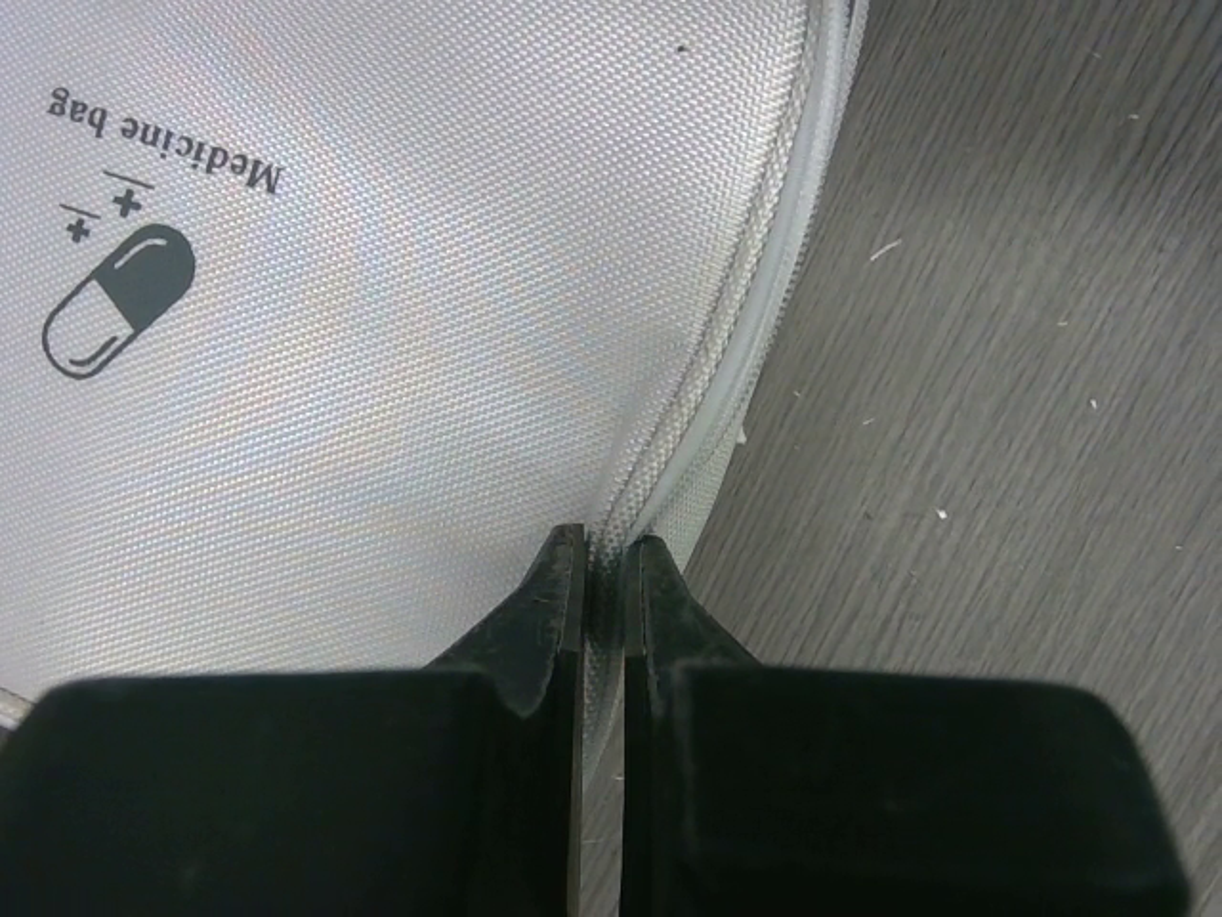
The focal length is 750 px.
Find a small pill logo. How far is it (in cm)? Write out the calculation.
Location: (146, 276)
Edge pixels: (92, 272), (145, 330)
Span in pixels = √((145 - 92)² + (330 - 272)²) = 79 px
Physical span ≈ 1.8 cm
Distance from the camera = focal length × physical span / span in pixels = 750 × 1.8 / 79 = 17.1 cm
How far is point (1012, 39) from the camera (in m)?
0.200
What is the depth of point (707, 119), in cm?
14.0
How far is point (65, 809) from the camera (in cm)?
3.1
